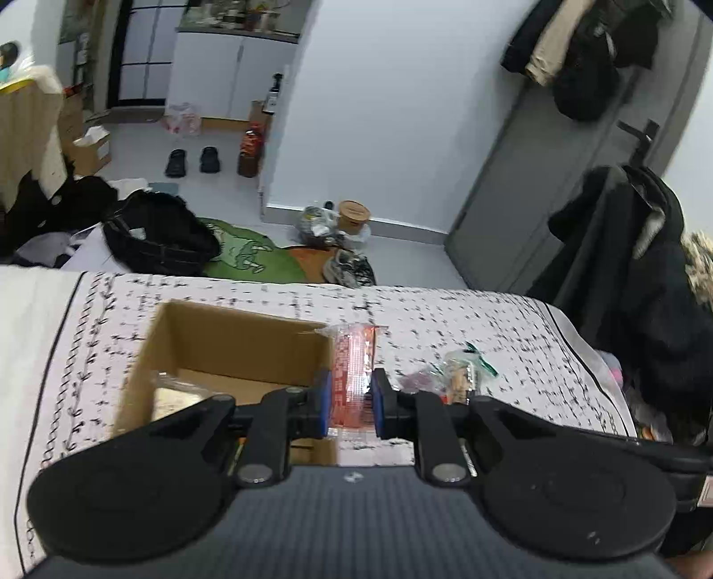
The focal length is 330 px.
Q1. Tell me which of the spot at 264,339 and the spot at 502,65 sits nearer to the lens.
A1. spot at 264,339

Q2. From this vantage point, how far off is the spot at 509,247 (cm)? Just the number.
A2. 127.8

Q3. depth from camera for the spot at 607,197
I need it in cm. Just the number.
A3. 48.3

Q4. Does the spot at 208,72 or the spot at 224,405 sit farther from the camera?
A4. spot at 208,72

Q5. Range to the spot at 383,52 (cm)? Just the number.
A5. 96.8

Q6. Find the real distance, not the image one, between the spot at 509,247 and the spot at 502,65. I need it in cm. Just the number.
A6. 78.5

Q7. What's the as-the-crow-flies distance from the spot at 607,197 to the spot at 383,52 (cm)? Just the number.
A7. 93.4

